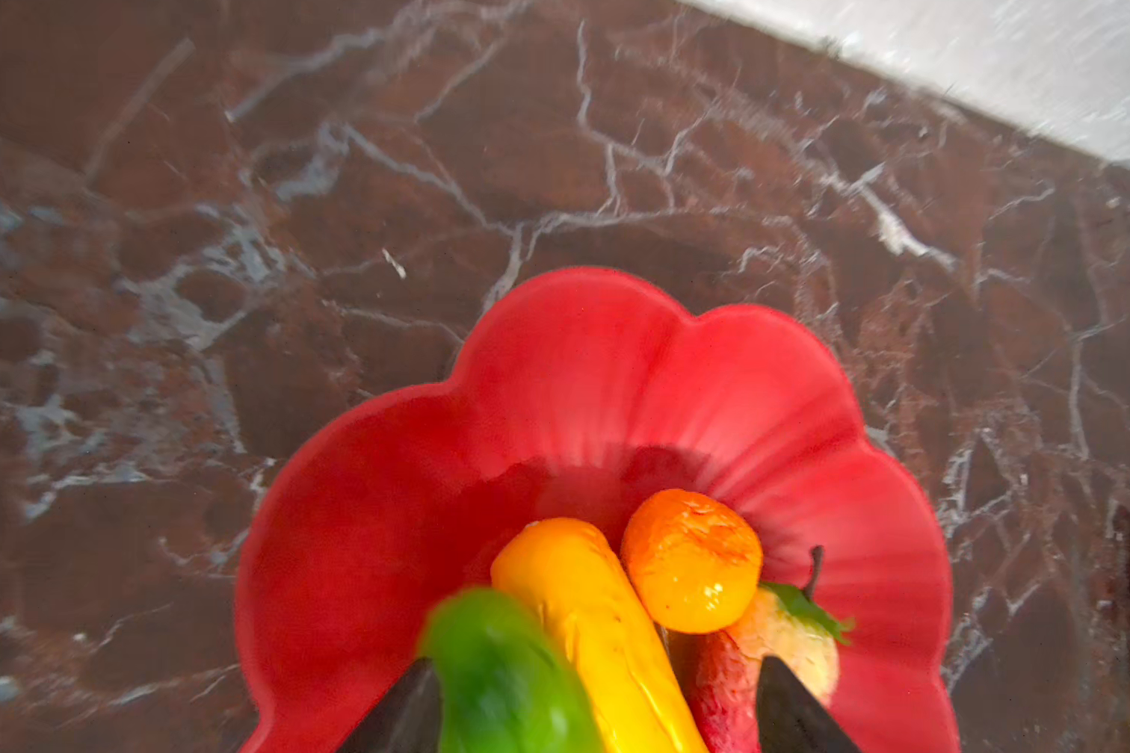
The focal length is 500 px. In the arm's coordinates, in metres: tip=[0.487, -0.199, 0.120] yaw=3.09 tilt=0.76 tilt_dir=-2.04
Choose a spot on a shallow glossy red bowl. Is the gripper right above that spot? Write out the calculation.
Shallow glossy red bowl: at (602, 400)
Where the gripper would land: (538, 645)
Offset right in the picture ~ 0.035 m
Offset up in the picture ~ 0.071 m
Picture right, in the arm's axes = (cos(yaw), sin(yaw)) = (cos(3.09), sin(3.09)) = (-0.999, 0.052)
Picture up, in the arm's axes = (-sin(yaw), cos(yaw)) = (-0.052, -0.999)
Move = offset right * picture right + offset up * picture up = 0.035 * (-0.999, 0.052) + 0.071 * (-0.052, -0.999) = (-0.039, -0.069) m
Goal = tip + move = (0.487, -0.199) + (-0.039, -0.069) = (0.448, -0.268) m
Length of the move = sqrt((-0.039)**2 + (-0.069)**2) = 0.079 m
Lined up (within 0.02 m)? 0.079 >= 0.02, so no
